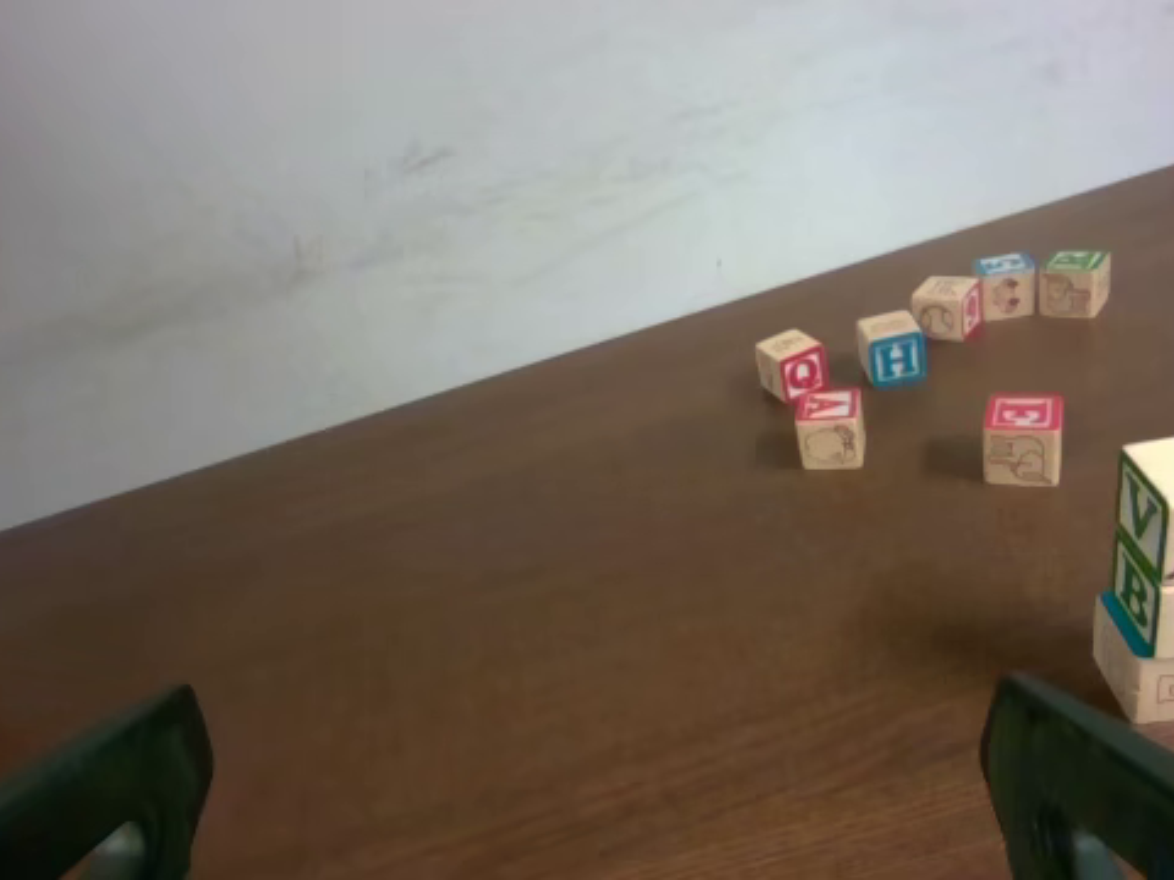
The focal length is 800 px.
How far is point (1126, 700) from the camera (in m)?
0.26
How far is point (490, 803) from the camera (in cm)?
29.6
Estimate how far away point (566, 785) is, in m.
0.29
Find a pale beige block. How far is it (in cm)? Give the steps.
Position in the image: (945, 301)
Edges: (911, 309), (982, 309)
Size in pixels = 982 - 911 = 71 px
Actual size ≈ 4.1 cm
Depth = focal length × actual size / size in pixels = 800 × 4.1 / 71 = 46.2 cm
